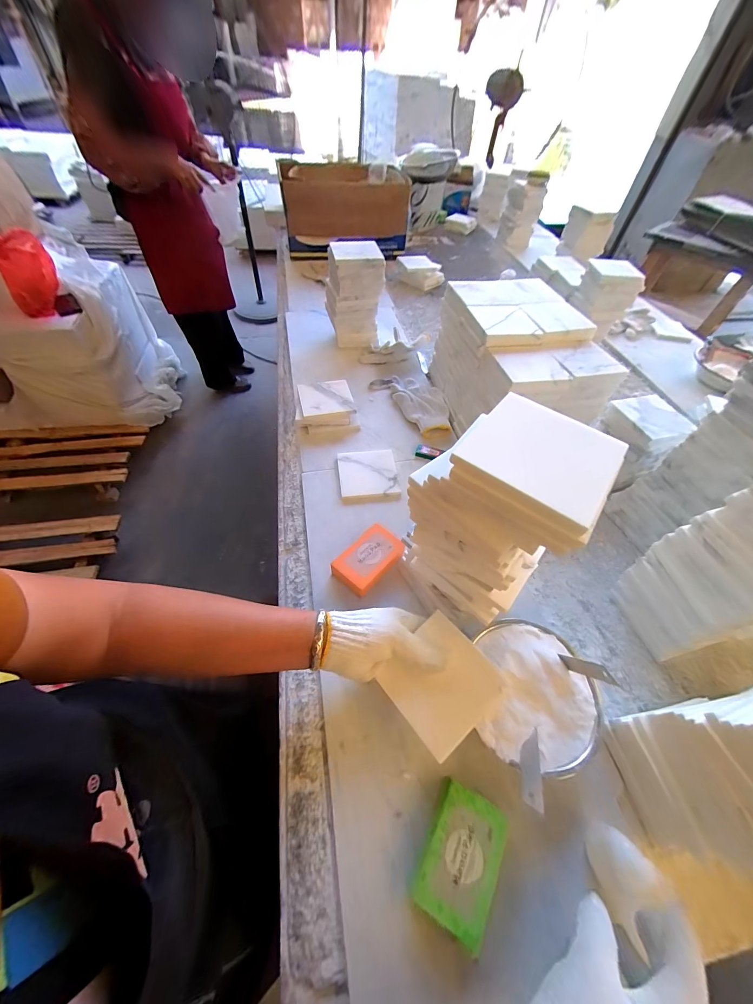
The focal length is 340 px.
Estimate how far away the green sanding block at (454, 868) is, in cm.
31.3
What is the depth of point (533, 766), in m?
0.330
